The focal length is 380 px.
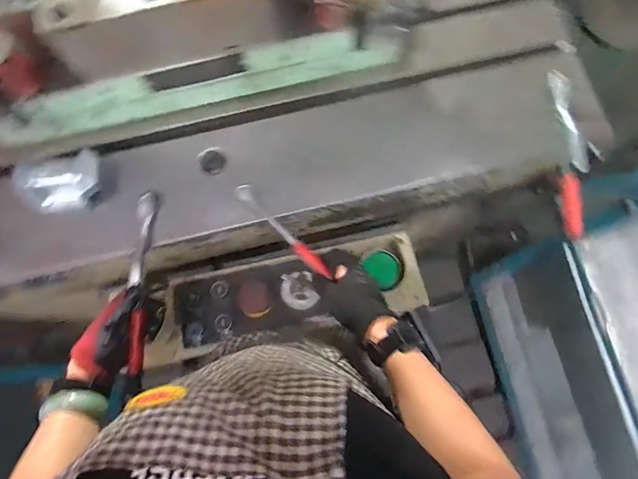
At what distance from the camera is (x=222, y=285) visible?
2.170 ft

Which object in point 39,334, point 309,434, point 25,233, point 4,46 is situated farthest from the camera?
point 39,334

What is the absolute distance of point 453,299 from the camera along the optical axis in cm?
137.4

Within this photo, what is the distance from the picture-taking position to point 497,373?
4.342ft

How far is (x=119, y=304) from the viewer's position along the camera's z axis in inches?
19.71

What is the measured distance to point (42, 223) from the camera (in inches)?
22.89

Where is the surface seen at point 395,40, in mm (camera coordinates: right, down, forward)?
(119, -308, 591)

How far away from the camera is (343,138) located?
652 millimetres

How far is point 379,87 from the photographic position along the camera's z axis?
64.0 cm

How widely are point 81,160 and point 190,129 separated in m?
0.160

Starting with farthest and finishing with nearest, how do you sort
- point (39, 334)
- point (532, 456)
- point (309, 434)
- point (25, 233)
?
point (532, 456)
point (39, 334)
point (25, 233)
point (309, 434)

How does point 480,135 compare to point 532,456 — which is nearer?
point 480,135

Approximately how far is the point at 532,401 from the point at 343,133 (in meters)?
1.155

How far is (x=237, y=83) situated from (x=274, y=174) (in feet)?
0.488

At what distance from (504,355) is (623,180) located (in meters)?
0.803

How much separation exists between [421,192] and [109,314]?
49.7 centimetres

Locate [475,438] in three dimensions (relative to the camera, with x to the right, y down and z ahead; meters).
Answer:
(0.149, 0.189, 0.362)

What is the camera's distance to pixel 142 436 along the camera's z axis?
252 millimetres

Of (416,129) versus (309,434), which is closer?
(309,434)

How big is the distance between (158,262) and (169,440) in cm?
41.6

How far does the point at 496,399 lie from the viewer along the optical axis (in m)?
1.313

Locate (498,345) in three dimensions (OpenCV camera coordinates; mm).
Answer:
(627, 372, 1334)

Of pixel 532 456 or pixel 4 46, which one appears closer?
pixel 4 46
